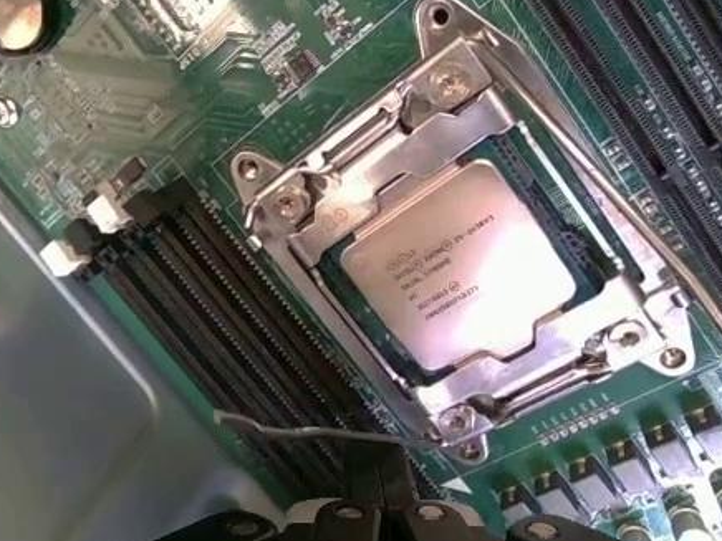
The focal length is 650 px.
Point (141, 470) closer than point (653, 144)? Return JSON.
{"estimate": false}
I'm trying to tell which is farther from the camera, point (540, 240) or point (332, 460). Return JSON.
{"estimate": "point (332, 460)"}
So how far is point (332, 460) from point (416, 27) (mm)? Return JSON.
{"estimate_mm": 117}
distance point (653, 144) and point (141, 470)
(in mm) Return JSON.
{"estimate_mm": 144}
Distance of point (224, 176) from camera < 330 mm? Return JSON.
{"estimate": true}
